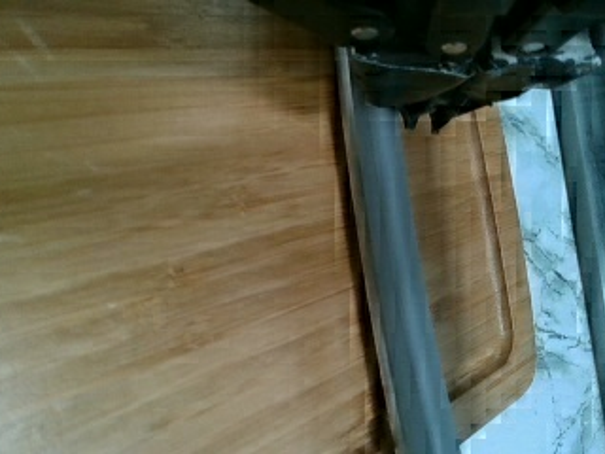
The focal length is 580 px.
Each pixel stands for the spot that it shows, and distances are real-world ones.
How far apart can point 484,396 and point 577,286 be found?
0.389ft

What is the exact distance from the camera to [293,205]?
0.165 metres

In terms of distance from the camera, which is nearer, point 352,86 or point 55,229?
point 55,229

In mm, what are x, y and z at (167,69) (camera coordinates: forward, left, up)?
(146, 34, 39)

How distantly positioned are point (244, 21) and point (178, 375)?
0.096 m

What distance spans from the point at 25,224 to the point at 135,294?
0.027 m

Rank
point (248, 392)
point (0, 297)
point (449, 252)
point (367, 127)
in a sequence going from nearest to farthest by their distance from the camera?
point (0, 297)
point (248, 392)
point (367, 127)
point (449, 252)

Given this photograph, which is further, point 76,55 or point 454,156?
point 454,156

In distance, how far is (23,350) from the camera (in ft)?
0.388

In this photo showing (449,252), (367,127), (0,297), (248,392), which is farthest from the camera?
(449,252)

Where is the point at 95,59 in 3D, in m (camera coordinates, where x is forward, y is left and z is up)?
(0.135, 0.047, 0.038)

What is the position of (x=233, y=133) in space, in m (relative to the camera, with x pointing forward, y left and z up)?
(0.156, 0.018, 0.025)

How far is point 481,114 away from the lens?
0.739ft

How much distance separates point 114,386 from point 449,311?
11.5 centimetres

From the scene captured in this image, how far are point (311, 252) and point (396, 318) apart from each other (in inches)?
1.20

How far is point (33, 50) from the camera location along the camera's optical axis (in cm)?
12.7

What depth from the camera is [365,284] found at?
176mm

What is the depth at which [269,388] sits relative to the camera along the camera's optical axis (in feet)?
0.497

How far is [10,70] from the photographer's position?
0.124 m

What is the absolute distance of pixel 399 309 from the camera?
164 mm

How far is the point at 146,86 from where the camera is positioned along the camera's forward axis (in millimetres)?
142

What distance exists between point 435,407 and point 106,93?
0.118m

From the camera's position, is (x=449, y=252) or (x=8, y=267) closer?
(x=8, y=267)
